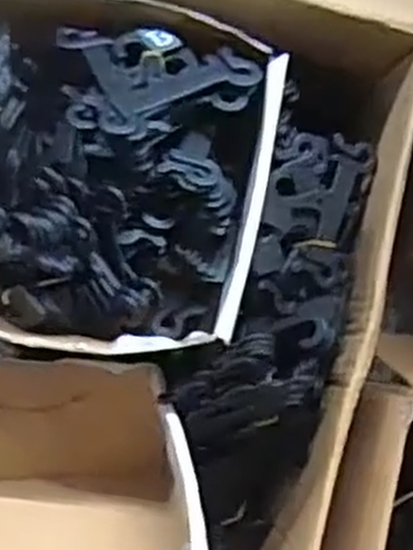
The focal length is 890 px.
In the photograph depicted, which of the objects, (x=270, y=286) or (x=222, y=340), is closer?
(x=222, y=340)

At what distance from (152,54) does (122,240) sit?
0.110 meters

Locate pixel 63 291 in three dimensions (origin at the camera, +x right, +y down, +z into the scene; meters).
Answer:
(-0.085, 0.010, 0.526)

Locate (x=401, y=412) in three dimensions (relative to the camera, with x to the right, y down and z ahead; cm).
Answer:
(12.9, 9.1, 58.9)

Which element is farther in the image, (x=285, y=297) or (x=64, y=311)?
(x=285, y=297)

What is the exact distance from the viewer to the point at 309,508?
0.587m

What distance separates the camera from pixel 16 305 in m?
0.519

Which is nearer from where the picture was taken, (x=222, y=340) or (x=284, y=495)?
(x=222, y=340)

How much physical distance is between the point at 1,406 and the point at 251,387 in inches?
7.23

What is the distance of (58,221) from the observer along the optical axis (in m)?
0.496

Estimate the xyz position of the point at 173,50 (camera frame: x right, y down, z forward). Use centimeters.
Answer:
(-2.0, -13.1, 54.4)

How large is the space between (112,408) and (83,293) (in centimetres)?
12.0

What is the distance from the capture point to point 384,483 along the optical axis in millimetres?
588

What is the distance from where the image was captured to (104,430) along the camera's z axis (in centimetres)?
61.6

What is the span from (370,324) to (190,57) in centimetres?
20.0

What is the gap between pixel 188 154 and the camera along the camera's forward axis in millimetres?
529

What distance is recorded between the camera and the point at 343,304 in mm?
633

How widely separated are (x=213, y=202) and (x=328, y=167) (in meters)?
0.131

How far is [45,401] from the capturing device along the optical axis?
61.0cm

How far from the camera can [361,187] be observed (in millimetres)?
655

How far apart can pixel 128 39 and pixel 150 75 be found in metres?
0.032
